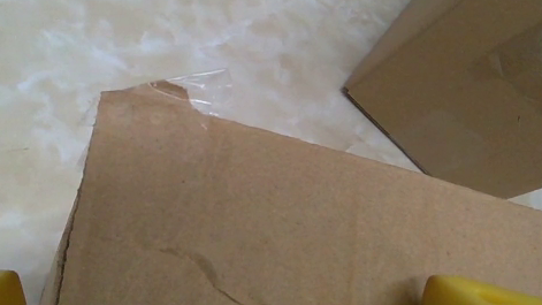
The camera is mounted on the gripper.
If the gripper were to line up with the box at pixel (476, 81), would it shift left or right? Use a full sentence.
With respect to the fingers, the box at pixel (476, 81) is located on the right.
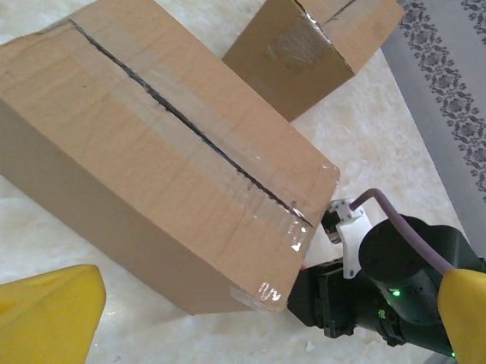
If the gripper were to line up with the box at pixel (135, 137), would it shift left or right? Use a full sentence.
With respect to the fingers, the box at pixel (135, 137) is located on the left.
